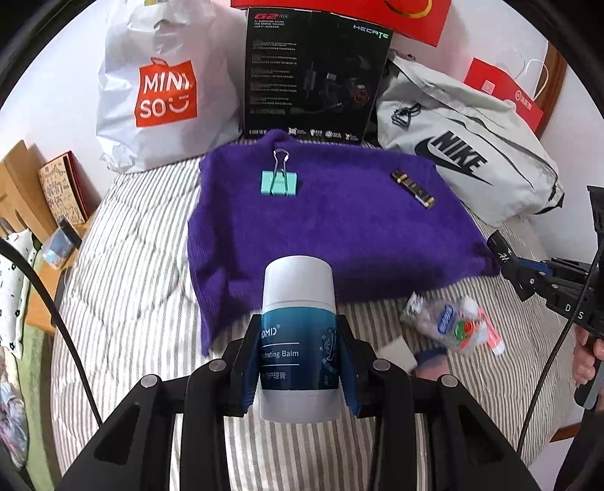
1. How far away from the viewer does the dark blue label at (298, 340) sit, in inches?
3.5
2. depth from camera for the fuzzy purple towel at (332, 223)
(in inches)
10.1
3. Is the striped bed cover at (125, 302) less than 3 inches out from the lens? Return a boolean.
false
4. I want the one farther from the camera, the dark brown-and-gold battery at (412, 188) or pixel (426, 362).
dark brown-and-gold battery at (412, 188)
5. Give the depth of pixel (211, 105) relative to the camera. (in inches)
9.6
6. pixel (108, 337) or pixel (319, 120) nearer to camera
pixel (108, 337)
